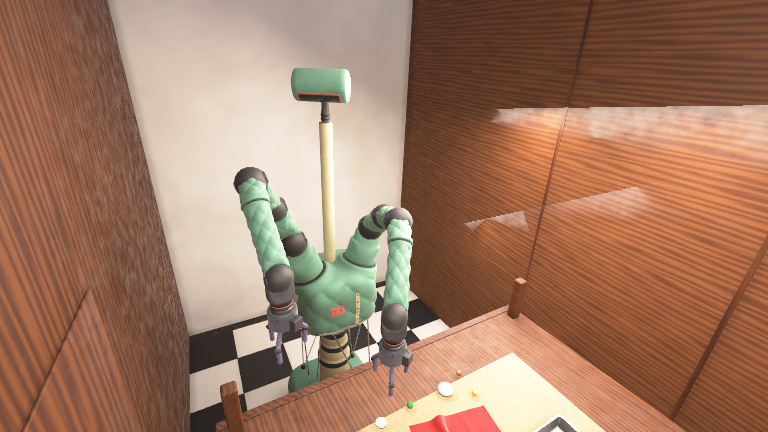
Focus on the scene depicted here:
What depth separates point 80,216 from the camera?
78.5 cm

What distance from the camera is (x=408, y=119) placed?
2.581 m

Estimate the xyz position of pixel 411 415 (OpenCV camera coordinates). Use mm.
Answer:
(94, 680, 1109)

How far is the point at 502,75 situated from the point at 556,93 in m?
0.347

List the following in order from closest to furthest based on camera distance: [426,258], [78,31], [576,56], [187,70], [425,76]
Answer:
1. [78,31]
2. [576,56]
3. [187,70]
4. [425,76]
5. [426,258]

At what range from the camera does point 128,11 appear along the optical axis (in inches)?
63.94

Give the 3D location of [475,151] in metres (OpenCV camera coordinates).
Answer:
(0.565, -0.398, 2.007)

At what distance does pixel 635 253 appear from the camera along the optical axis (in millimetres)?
1326

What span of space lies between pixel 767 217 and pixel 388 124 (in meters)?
2.061

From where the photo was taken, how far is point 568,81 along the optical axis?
1452mm

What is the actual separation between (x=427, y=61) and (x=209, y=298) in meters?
2.287

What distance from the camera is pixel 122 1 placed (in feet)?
5.254

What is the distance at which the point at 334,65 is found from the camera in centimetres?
219.9

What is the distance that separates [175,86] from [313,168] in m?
0.938

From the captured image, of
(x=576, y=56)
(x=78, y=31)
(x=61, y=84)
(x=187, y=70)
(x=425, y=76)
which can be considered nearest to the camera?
(x=61, y=84)

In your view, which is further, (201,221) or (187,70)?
(201,221)

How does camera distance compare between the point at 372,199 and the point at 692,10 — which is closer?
the point at 692,10

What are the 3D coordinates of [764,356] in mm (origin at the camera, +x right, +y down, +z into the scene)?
(1226, 453, 1048)

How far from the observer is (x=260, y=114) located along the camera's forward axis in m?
2.082

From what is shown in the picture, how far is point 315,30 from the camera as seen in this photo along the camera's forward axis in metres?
2.067

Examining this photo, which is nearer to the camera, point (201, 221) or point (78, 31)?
point (78, 31)

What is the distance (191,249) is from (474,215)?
6.168 ft

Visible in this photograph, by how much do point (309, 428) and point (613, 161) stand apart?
153.3 centimetres
